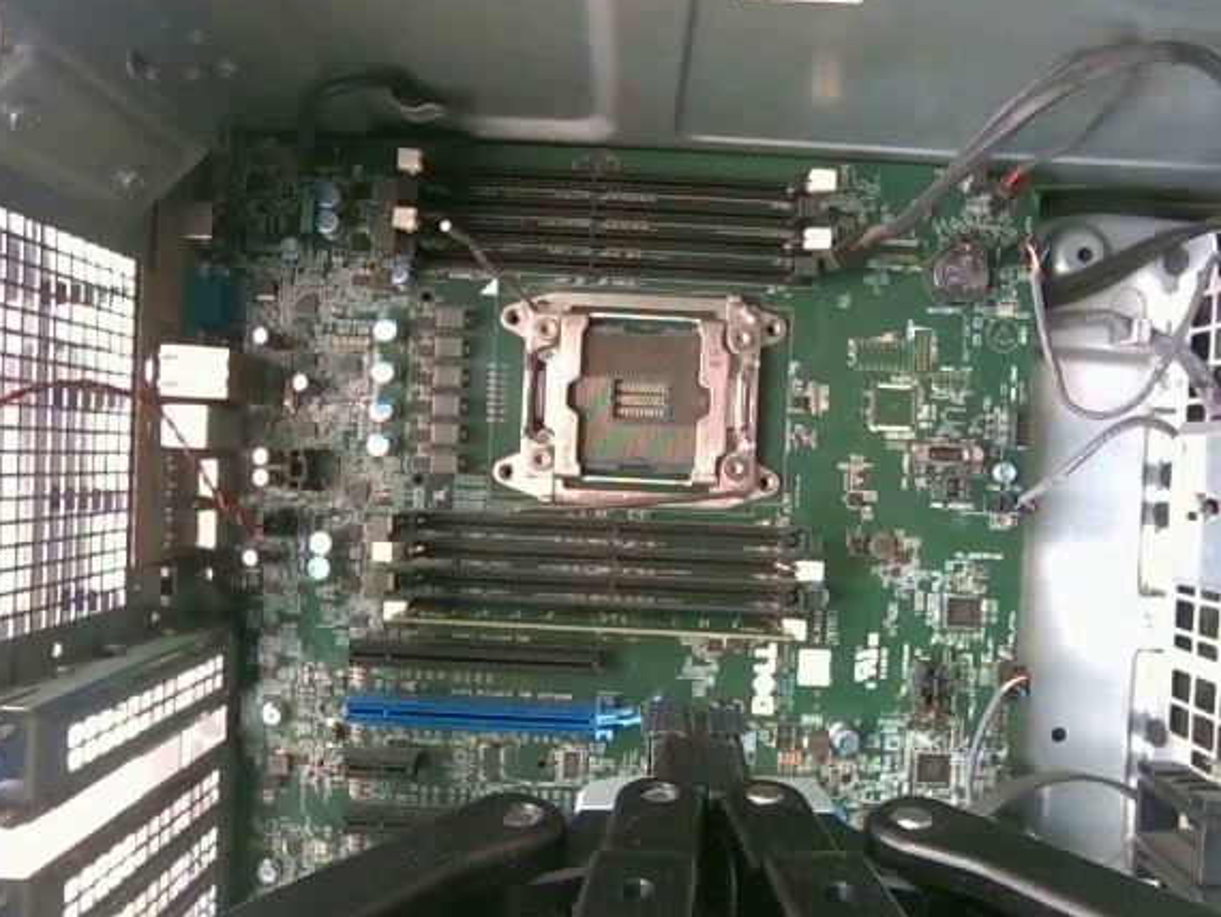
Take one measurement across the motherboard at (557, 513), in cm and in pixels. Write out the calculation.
Real span ≈ 27.9 cm
Edge pixels: (249, 513), (1014, 513)
Apparent span = 1014 − 249 = 765 px
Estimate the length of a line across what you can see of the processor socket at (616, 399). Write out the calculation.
Real span ≈ 8.4 cm
Edge pixels: (523, 396), (757, 405)
Apparent span = √((757 − 523)² + (405 − 396)²) = 234 px
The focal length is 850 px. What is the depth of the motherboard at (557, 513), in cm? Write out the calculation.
Distance from the camera = focal length × real span ÷ apparent span = 850 × 27.9 ÷ 765 = 31.0 cm
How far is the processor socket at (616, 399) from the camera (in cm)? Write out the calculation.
Distance from the camera = focal length × real span ÷ apparent span = 850 × 8.4 ÷ 234 = 30.5 cm
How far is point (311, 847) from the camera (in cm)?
31.0
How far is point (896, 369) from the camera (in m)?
0.309
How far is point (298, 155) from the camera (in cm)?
30.6
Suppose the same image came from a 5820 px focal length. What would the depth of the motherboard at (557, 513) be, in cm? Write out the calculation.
Distance from the camera = focal length × real span ÷ apparent span = 5820 × 27.9 ÷ 765 = 212.3 cm
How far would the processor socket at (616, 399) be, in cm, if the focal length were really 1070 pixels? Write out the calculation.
Distance from the camera = focal length × real span ÷ apparent span = 1070 × 8.4 ÷ 234 = 38.4 cm
